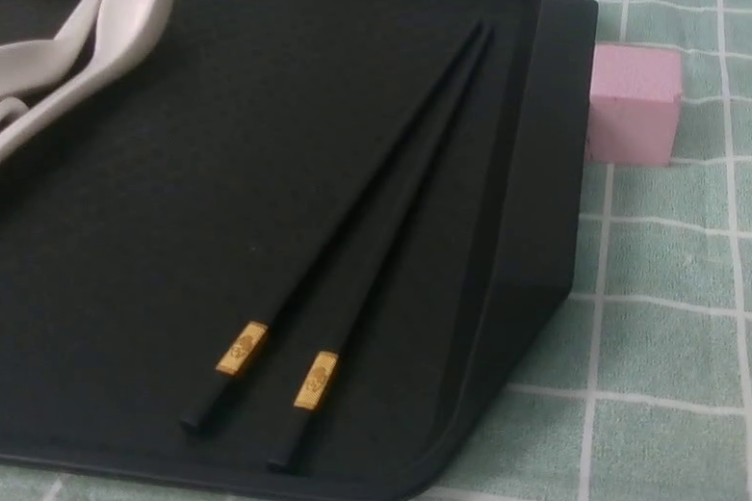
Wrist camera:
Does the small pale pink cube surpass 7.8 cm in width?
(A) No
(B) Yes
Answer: A
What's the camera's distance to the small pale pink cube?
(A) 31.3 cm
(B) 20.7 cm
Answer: A
